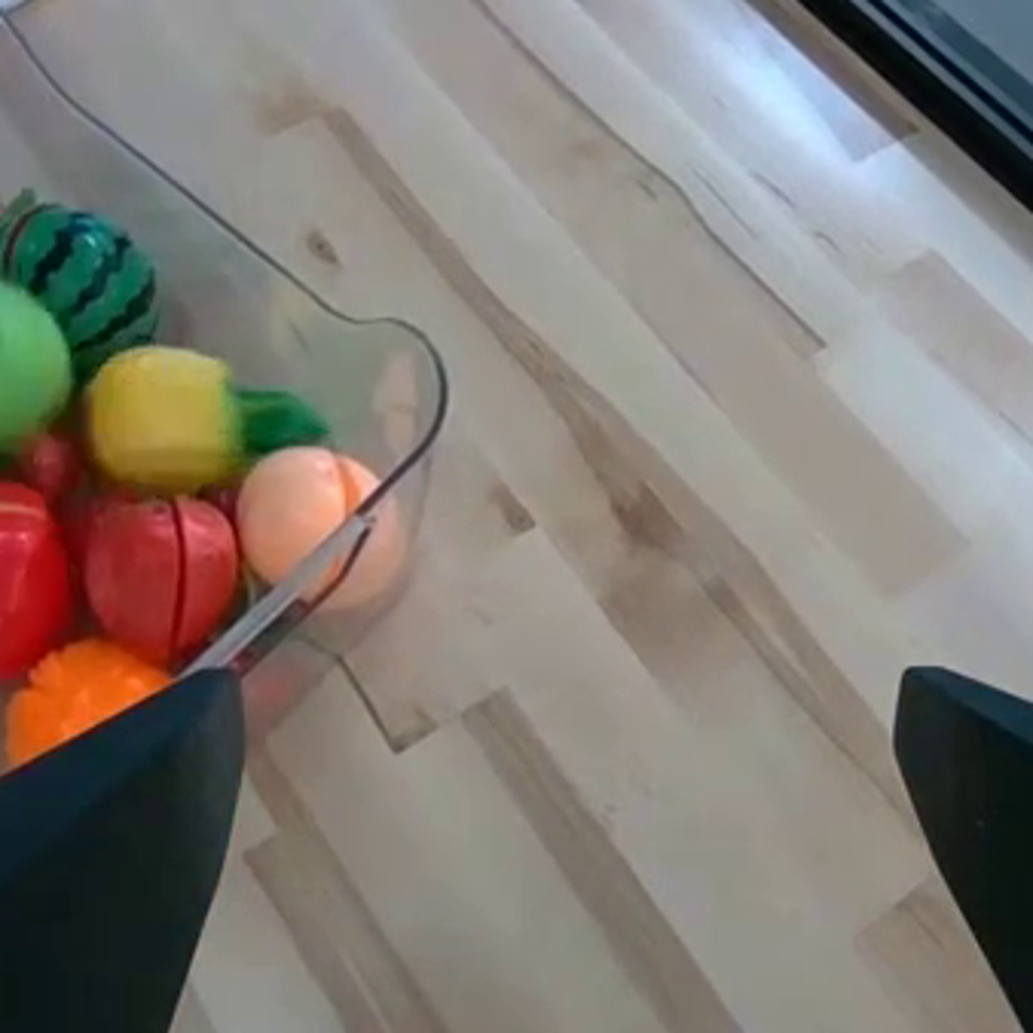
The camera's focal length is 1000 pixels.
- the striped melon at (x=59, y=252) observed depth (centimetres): 33
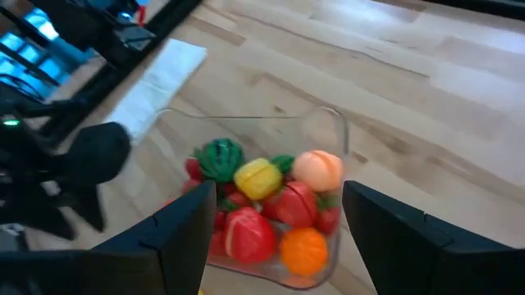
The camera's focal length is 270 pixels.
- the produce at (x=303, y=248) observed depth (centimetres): 28
